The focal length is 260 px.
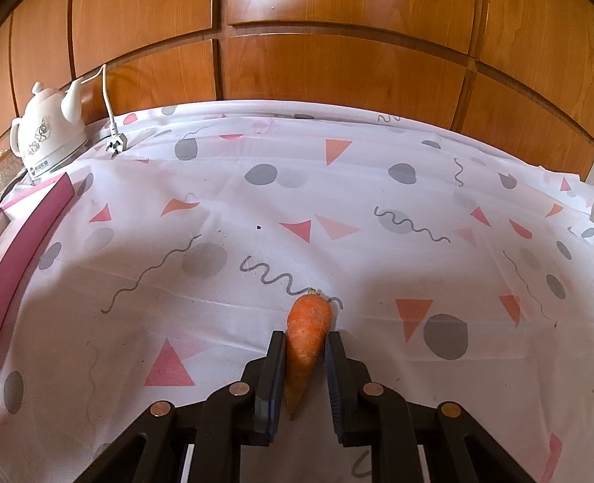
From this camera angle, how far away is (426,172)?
235mm

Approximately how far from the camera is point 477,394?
0.092 meters

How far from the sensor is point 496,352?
0.354 ft

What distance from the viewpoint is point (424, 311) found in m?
0.132

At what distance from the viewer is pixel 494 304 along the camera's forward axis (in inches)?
5.28

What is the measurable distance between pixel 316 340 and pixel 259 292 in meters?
0.045

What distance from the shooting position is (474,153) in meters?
0.309

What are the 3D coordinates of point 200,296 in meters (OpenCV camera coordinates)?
(-0.054, 0.030, 0.135)

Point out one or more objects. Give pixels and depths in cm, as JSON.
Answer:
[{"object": "tablecloth", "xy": [395, 194], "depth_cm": 21.9}, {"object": "wooden wall", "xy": [345, 72], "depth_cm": 31.6}]

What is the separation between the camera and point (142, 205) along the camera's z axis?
200 mm

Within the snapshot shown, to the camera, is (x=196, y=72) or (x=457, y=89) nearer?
(x=457, y=89)

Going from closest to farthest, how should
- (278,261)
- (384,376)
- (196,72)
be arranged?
(384,376) → (278,261) → (196,72)

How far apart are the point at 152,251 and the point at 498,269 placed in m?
0.259

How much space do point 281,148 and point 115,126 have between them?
10.30 inches

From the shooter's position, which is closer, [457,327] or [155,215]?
[457,327]

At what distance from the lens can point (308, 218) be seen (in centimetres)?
19.1

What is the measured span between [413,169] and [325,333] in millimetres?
199

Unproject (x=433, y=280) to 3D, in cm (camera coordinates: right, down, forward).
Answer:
(8.8, 2.3, 15.0)
